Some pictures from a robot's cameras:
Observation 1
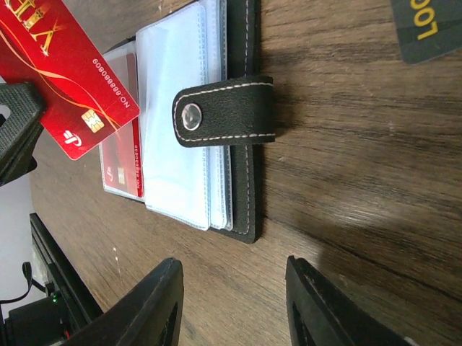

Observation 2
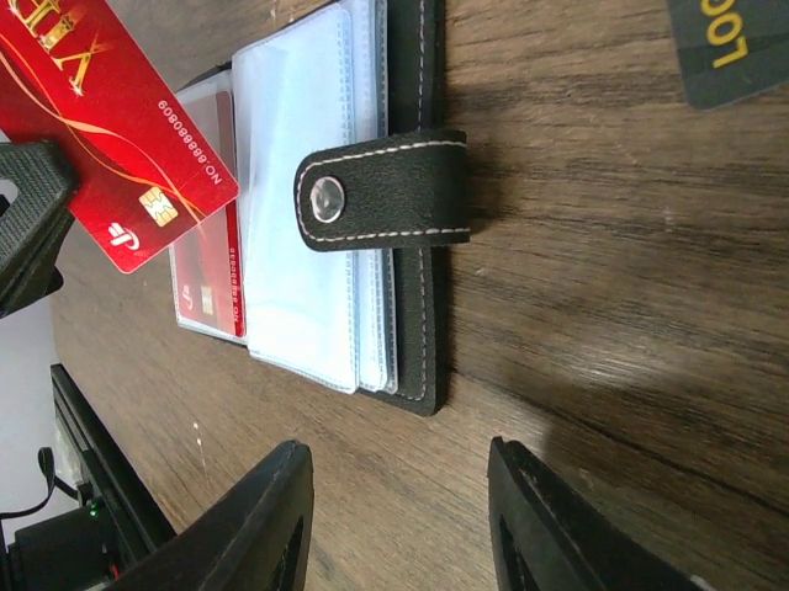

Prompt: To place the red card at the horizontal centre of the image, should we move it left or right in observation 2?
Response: Right.

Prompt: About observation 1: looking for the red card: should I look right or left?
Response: Left.

